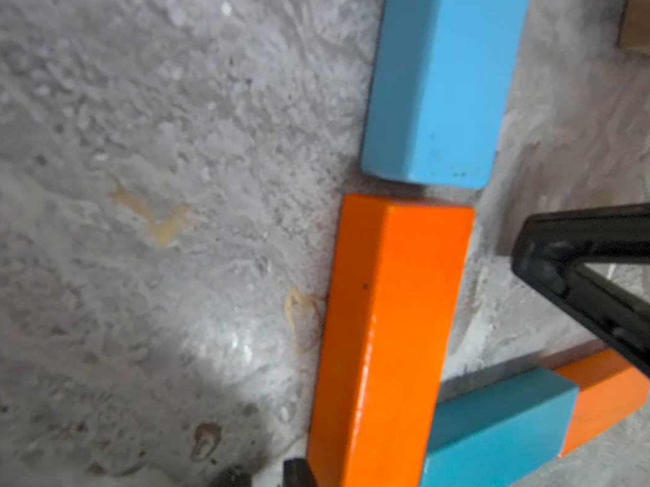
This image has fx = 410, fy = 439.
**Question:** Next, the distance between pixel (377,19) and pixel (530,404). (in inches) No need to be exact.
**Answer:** around 5 in

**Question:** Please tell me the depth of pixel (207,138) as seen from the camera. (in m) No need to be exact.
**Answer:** around 0.07 m

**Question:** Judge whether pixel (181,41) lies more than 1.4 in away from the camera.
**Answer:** yes

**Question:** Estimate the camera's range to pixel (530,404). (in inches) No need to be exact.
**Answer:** around 6 in

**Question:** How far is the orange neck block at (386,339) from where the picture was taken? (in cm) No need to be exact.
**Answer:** around 9 cm

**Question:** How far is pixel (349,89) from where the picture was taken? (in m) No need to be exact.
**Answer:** around 0.09 m

